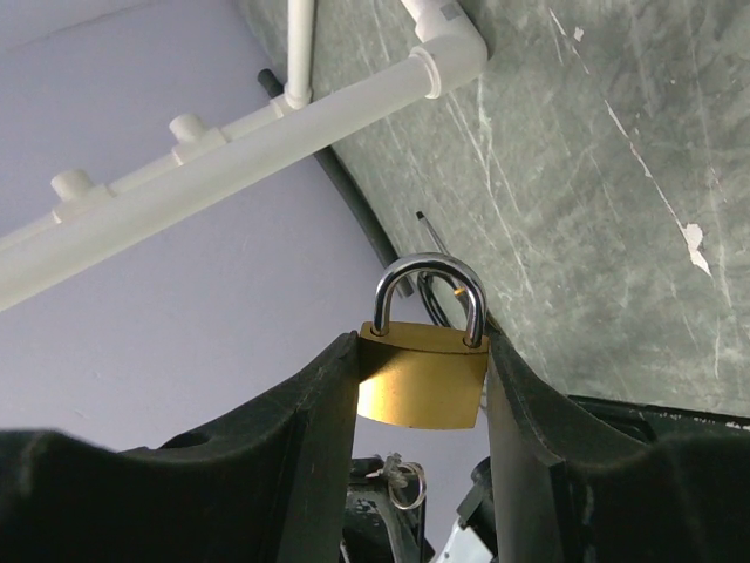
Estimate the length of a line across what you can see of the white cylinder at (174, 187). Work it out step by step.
Actual size ≈ 2.4 cm
Edges: (167, 173), (188, 215)
Size in the image = √((188 − 167)² + (215 − 173)²) = 47 px
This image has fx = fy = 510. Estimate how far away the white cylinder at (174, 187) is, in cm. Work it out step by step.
Distance from the camera = focal length × actual size ÷ size in the image = 510 × 2.4 ÷ 47 = 26.0 cm
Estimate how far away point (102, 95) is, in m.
0.691
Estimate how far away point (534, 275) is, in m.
0.449
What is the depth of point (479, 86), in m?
0.367
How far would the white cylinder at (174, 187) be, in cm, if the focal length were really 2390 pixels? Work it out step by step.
Distance from the camera = focal length × actual size ÷ size in the image = 2390 × 2.4 ÷ 47 = 122.0 cm
